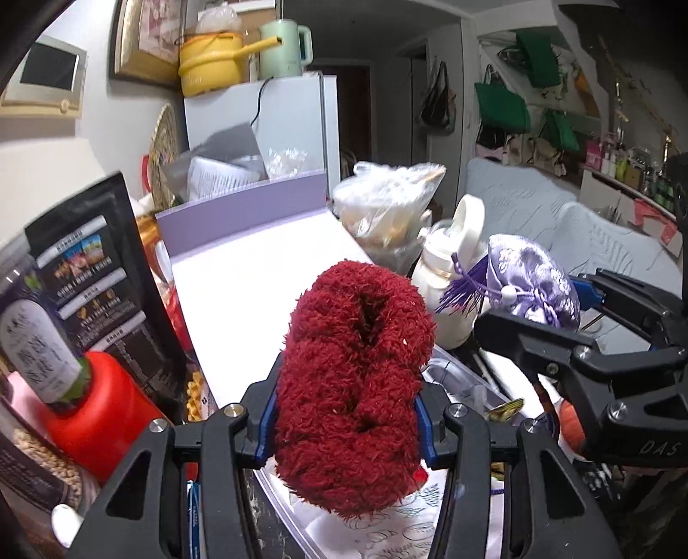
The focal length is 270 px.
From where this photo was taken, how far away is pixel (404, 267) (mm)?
419 mm

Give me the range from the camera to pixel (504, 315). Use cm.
8.8 cm

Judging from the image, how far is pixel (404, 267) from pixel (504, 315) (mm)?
336 mm

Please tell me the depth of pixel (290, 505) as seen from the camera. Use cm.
17.7 cm

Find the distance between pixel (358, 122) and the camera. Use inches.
121.9 in

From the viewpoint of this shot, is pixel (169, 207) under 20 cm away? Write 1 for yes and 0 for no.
0

